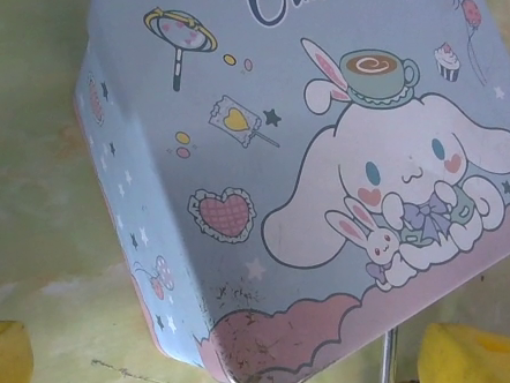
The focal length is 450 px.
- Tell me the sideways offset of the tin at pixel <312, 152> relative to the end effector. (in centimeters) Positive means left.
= -2.7
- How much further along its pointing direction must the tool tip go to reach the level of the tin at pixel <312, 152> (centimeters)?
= 6.0
